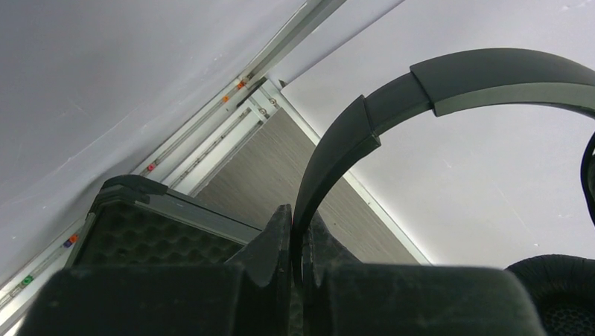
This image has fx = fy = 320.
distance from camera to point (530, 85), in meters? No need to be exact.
0.08
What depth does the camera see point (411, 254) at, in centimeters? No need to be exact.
68
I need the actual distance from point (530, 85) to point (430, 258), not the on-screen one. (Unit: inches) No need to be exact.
28
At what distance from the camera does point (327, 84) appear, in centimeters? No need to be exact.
51
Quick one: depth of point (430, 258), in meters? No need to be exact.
0.71
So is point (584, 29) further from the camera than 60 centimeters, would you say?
No.
